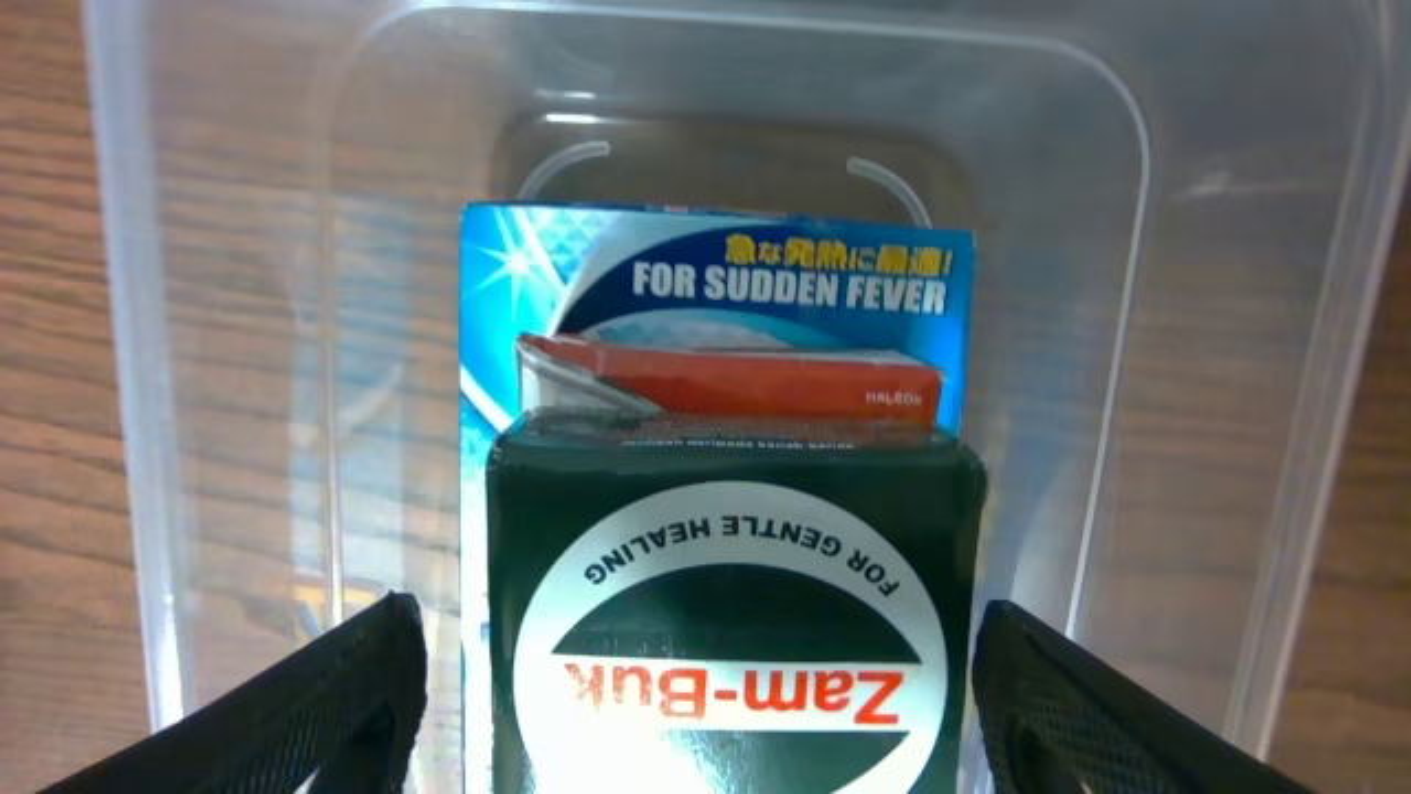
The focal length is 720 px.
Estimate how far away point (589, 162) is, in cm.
16.8
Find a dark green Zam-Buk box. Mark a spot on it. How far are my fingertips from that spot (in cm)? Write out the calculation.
Where the fingertips would meet: at (697, 657), depth ≈ 9.5 cm
Dark green Zam-Buk box: at (733, 554), depth ≈ 9.1 cm
Forward = object depth − fingertip depth = 9.1 − 9.5 = -0.4 cm
Right of the fingertips ≈ 0.5 cm
Down from the fingertips ≈ -1.4 cm
Distance = √(forward² + right² + down²) = √((-0.4)² + 0.5² + (-1.4)²) = 1.5 cm
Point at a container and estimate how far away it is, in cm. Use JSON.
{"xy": [1158, 142], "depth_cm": 16.5}
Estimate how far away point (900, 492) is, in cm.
9.2
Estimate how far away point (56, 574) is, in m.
0.19
